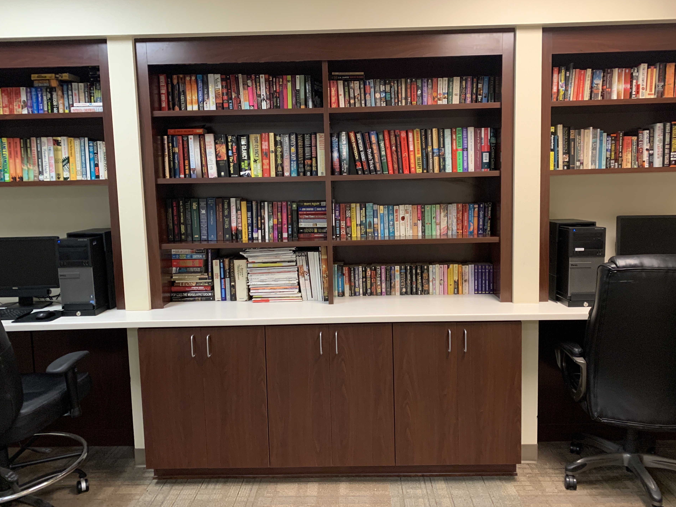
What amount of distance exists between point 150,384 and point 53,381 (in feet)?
1.47

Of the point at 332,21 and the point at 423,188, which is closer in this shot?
the point at 332,21

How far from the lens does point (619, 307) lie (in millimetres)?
1953

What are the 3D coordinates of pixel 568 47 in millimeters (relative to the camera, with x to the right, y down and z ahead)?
(1115, -999, 2306)

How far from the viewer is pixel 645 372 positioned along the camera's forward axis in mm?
2002

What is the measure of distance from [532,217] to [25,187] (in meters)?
2.79

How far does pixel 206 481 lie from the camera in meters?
2.43

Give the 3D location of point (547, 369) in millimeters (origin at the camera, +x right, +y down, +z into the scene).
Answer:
(1179, 650, 2699)

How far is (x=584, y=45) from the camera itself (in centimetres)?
230

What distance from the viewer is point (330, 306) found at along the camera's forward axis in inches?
96.8

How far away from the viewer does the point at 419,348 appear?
229 cm

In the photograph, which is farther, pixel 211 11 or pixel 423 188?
pixel 423 188

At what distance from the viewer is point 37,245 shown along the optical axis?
2.61m

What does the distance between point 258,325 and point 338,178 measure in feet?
2.73

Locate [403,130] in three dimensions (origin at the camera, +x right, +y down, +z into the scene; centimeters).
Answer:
(35, -66, 257)

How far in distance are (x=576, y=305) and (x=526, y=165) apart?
740mm

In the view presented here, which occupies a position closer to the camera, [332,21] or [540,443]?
[332,21]

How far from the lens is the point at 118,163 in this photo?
2.42 m

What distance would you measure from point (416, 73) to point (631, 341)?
1.72 m

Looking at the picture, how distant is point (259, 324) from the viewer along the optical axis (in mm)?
2285

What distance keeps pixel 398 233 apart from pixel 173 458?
1.62 meters
